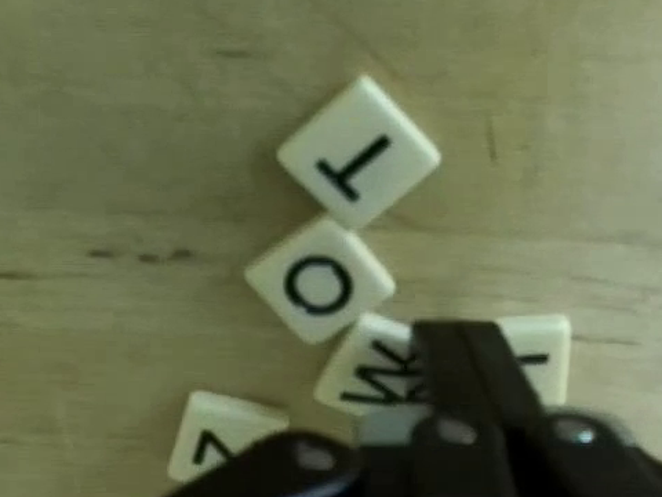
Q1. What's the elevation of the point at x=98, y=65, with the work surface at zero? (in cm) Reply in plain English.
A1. Measured up from the work surface, the point at x=98, y=65 is at 0.0 cm.

